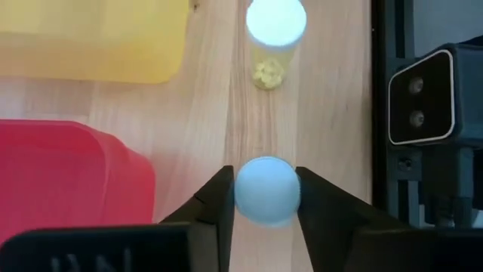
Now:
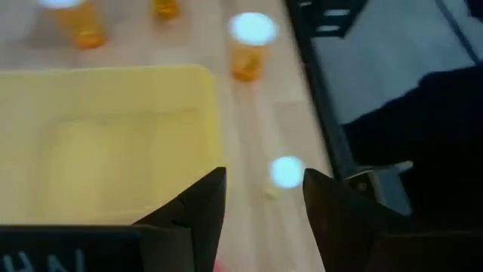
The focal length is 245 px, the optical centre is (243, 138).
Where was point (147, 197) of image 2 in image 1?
[87, 53]
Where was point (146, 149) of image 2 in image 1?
out of view
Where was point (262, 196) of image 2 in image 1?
[248, 82]
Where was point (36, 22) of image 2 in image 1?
out of view
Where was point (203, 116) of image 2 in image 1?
out of view
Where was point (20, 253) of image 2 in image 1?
on the gripper
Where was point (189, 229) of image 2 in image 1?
on the gripper
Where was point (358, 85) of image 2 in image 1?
out of view
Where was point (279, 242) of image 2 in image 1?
[257, 151]
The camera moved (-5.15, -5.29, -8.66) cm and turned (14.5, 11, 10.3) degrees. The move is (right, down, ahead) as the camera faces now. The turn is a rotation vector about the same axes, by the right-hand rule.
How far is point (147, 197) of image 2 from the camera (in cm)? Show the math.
Match in image 1: (87, 53)
Lens distortion: small
Without the rotation = (87, 53) rotated by (-14.5, -11, -10.3) degrees = (11, 146)
Shift in x = 11 - 147 = -136 px
Pixels from centre = 11 - 243 = -232 px
Depth = (focal length · move right - pixels from centre · move ahead) / shift = (245 · (-5.15) - (-232) · (-8.66)) / (-136) = (-1261.75 - 2009.12) / (-136) = -3270.87 / (-136) = 24.1 cm
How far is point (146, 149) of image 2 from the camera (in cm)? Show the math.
Match in image 1: out of view, so can't triangulate
Depth ≈ 25.7 cm
